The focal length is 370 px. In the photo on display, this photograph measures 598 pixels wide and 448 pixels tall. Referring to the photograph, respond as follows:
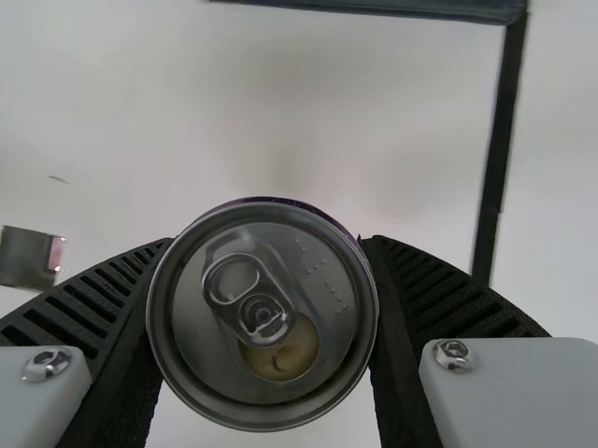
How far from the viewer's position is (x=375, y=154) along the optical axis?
32.6 centimetres

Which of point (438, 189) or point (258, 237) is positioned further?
point (438, 189)

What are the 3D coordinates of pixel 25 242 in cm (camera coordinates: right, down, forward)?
(-27.2, 1.9, 36.0)

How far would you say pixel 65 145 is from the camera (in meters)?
0.36

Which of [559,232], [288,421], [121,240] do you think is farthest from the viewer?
[121,240]

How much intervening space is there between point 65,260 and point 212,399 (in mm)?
339

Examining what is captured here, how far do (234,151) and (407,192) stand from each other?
16.2cm

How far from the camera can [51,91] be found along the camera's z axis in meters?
0.37

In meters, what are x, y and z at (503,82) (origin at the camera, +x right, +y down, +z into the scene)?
(0.177, -0.123, 0.316)

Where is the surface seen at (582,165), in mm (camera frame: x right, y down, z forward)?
(237, -49, 304)

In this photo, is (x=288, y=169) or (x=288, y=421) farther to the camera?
(x=288, y=169)

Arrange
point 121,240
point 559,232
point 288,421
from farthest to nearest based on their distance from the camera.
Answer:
point 121,240 → point 559,232 → point 288,421

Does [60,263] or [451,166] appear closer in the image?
[451,166]

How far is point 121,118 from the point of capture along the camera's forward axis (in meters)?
0.36

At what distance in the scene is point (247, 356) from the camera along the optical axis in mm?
88

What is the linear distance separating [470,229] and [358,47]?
0.19 metres

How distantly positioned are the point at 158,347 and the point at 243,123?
285mm

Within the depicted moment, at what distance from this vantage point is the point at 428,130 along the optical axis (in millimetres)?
322

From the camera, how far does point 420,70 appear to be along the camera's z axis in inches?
12.80

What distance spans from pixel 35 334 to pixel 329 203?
0.888 ft

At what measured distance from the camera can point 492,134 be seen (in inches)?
12.38

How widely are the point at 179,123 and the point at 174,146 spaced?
22 millimetres

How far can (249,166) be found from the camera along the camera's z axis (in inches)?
13.34
